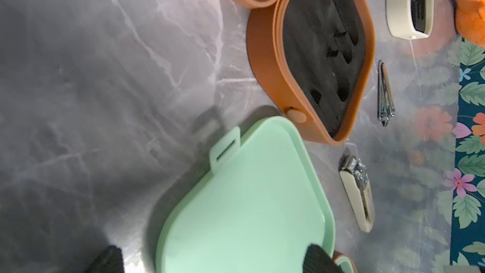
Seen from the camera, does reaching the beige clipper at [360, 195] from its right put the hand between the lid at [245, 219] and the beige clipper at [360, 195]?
No.

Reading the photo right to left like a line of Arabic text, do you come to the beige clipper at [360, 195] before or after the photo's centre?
Before.

